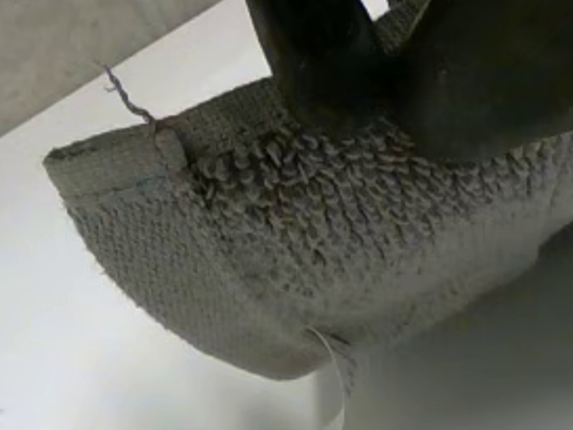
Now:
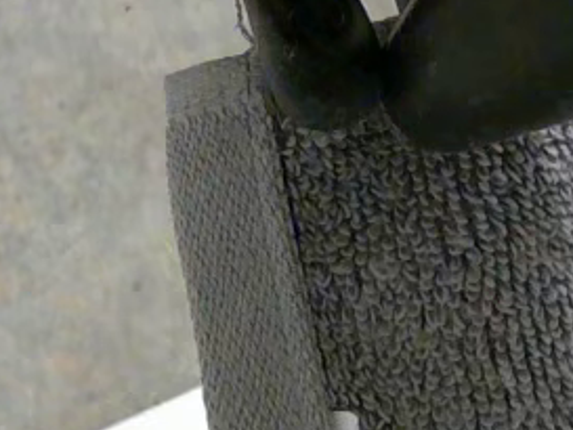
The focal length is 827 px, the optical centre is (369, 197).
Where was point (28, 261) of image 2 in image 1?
out of view
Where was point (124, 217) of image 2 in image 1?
out of view
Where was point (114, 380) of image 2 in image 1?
out of view
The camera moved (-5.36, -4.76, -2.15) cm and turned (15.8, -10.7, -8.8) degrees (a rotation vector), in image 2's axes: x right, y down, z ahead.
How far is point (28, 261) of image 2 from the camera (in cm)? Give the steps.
Match in image 1: out of view, so can't triangulate
Estimated depth ≈ 65.4 cm
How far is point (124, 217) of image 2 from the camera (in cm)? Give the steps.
Match in image 1: out of view, so can't triangulate
Estimated depth ≈ 67.9 cm
